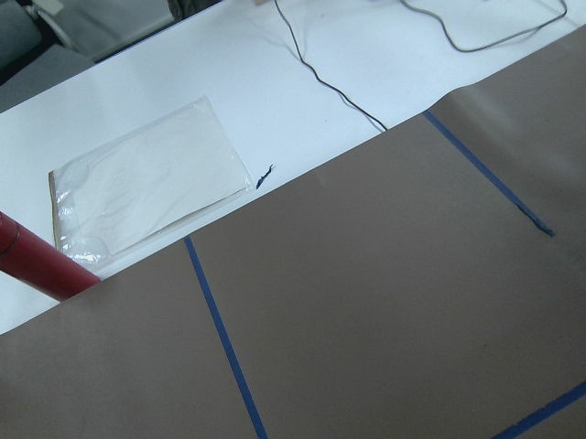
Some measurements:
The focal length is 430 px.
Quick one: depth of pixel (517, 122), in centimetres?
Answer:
Somewhere near 59.5 cm.
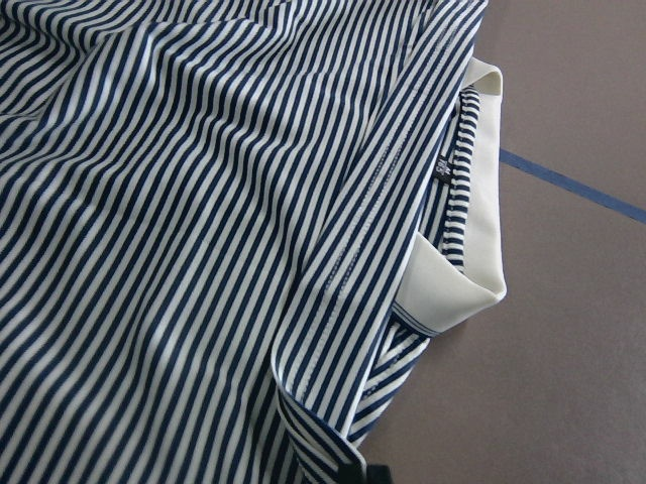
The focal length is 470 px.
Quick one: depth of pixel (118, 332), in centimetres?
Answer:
Somewhere near 19.5 cm.
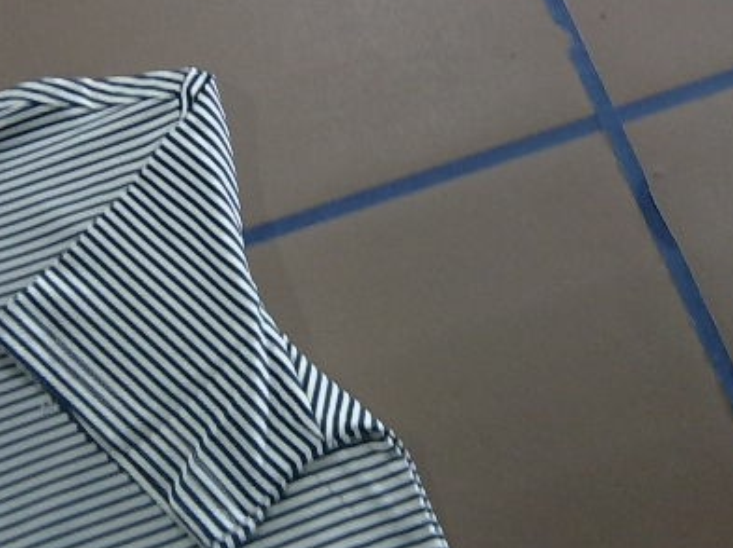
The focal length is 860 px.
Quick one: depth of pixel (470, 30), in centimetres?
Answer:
Somewhere near 47.8 cm.
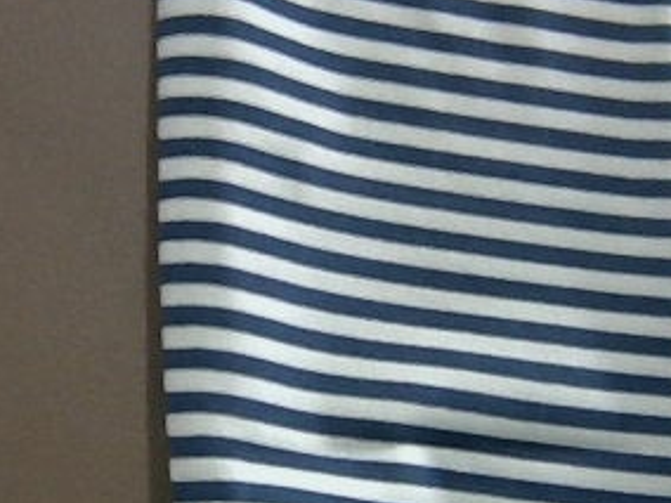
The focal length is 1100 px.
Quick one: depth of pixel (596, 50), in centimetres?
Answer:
Somewhere near 19.7 cm.
